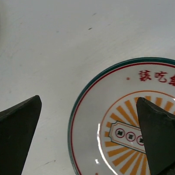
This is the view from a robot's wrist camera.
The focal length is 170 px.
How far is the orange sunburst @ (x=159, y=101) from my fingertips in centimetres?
10.1
